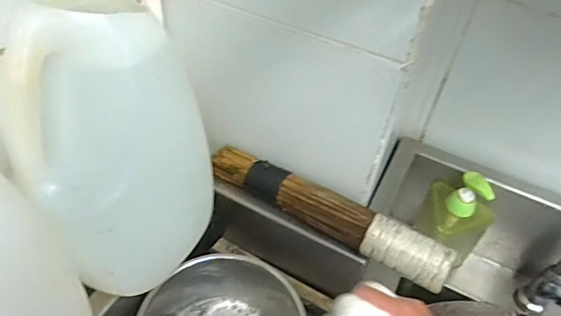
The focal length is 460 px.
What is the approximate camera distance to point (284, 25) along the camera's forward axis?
46.2 cm

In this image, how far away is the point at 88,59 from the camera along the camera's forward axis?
344 millimetres

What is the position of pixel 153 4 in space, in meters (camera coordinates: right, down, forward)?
(-0.132, -0.159, 0.476)

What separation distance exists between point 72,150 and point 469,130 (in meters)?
0.536

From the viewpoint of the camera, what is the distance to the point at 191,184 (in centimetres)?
46.1

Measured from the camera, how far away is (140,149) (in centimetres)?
39.1

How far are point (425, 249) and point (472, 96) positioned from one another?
0.280 meters

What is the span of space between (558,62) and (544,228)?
24.2cm

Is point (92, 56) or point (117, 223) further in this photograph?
point (117, 223)

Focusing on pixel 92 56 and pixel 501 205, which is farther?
pixel 501 205

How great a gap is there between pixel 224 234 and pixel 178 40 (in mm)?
259

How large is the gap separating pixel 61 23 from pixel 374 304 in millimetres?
322

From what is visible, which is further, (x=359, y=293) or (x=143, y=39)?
(x=359, y=293)

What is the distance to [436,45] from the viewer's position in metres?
0.585

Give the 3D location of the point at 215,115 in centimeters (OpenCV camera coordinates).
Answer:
(-7.9, -5.1, 55.7)

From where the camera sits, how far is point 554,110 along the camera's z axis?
23.90 inches

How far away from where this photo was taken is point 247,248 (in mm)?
615

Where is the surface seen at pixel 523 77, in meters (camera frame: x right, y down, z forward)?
(0.319, -0.106, 0.602)

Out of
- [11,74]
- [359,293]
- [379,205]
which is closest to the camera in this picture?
[11,74]

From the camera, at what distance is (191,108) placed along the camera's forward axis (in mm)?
430

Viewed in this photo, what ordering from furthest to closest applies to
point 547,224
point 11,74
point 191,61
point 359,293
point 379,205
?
point 547,224
point 379,205
point 191,61
point 359,293
point 11,74

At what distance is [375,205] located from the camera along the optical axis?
0.593 metres

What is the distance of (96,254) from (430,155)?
0.461m
